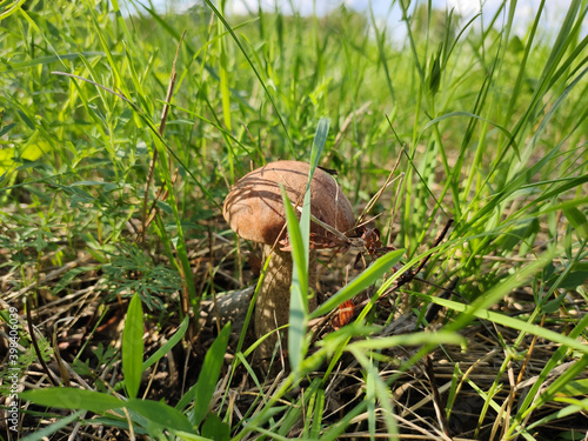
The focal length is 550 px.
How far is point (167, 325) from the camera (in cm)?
41.1
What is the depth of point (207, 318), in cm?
42.3
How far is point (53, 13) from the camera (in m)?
0.43
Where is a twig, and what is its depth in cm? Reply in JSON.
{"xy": [161, 133], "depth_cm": 36.0}
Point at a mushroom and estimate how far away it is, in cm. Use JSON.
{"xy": [269, 229], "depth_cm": 33.3}
